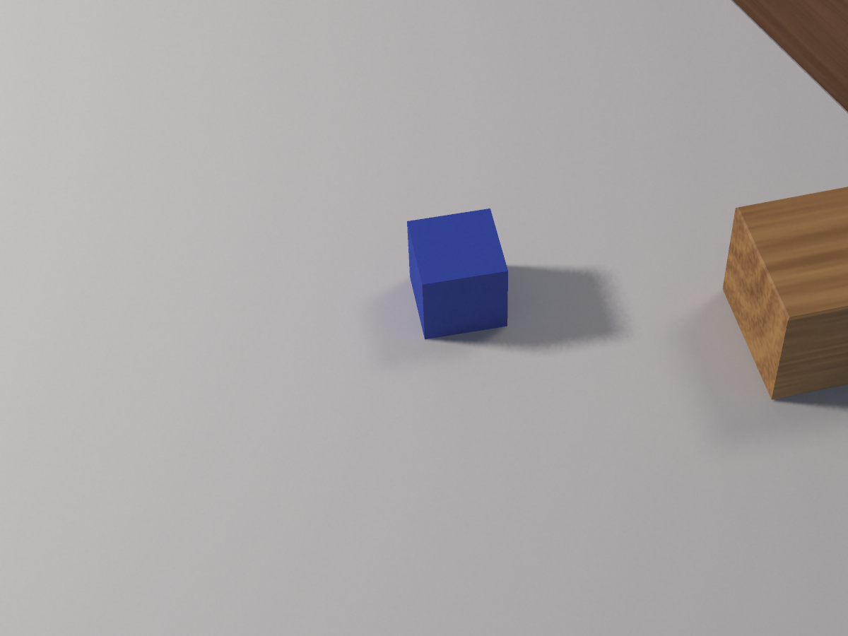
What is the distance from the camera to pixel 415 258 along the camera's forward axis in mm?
410

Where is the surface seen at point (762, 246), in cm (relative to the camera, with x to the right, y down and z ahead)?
(7.7, -1.6, 39.5)

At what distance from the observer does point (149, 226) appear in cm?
44.5

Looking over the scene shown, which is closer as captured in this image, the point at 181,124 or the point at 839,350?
the point at 839,350

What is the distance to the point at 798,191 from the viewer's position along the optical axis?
446 mm

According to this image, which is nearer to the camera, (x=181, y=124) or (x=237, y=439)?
(x=237, y=439)

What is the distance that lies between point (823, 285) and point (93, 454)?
17.0cm

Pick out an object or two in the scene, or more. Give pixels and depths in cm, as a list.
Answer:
- cube (458, 273): 40.5 cm

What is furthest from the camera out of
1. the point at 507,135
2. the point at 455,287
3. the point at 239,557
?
the point at 507,135

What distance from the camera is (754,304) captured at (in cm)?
40.3

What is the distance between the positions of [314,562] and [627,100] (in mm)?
163

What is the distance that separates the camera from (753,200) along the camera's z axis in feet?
1.46

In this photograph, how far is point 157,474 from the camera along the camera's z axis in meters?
0.40

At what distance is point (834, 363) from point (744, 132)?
86 millimetres

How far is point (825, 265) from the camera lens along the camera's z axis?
0.39m

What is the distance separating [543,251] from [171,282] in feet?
0.30

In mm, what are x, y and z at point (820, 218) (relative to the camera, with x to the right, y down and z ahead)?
(91, -23, 400)

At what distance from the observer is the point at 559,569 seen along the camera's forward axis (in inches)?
14.85
